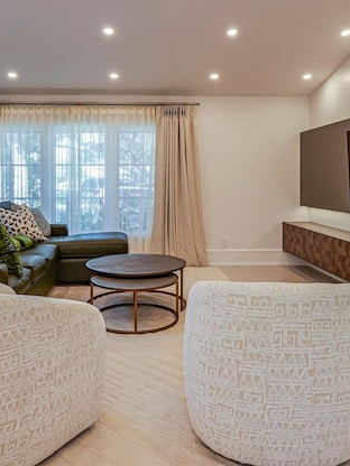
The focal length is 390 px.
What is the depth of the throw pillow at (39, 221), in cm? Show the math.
Endpoints: (32, 208), (49, 236)
Physical size: about 43.7 cm
Size in pixels = sqrt((49 - 32)^2 + (236 - 208)^2) = 33 px
Depth = focal length * physical size / size in pixels = 390 * 43.7 / 33 = 516.5 cm
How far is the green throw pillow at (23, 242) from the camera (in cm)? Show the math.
Endpoints: (13, 241), (36, 241)
Physical size: about 25.3 cm
Size in pixels = 36 - 13 = 23 px
Depth = focal length * physical size / size in pixels = 390 * 25.3 / 23 = 429.0 cm
